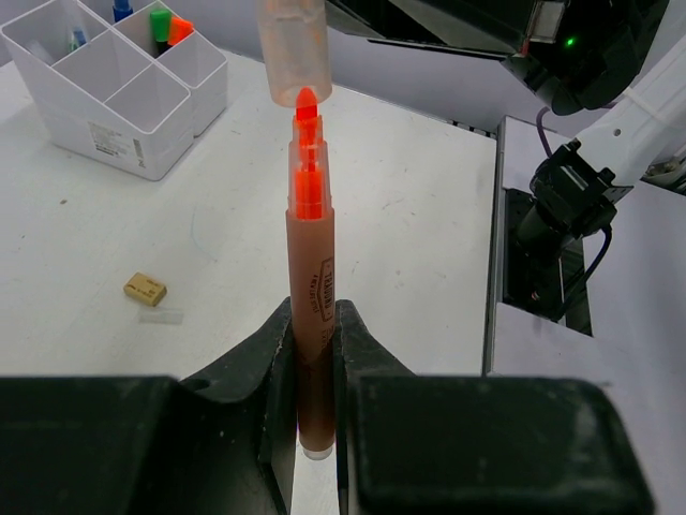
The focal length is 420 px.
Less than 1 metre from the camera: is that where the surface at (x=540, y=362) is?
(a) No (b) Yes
b
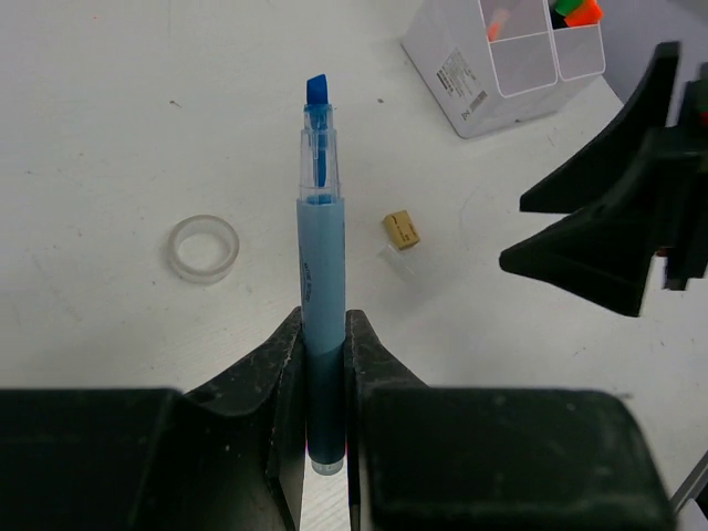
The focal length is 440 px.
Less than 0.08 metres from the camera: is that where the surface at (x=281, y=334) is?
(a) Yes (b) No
b
